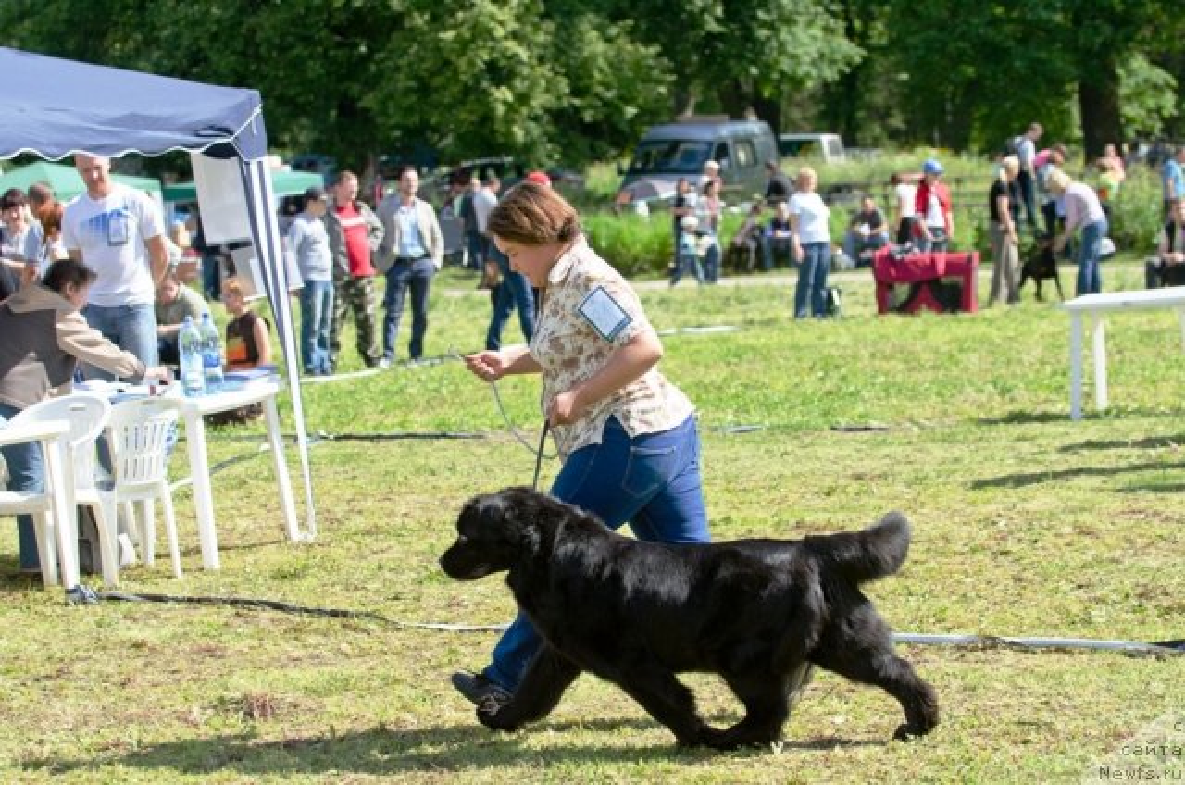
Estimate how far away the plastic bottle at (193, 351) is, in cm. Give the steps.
Edge pixels: (187, 316), (194, 396)
Real size ~ 39.2 cm
Apparent size = sqrt((194 - 187)**2 + (396 - 316)**2) = 80 px
Focal length ~ 1900 px
Distance = focal length * real size / apparent size = 1900 * 39.2 / 80 = 931.0 cm
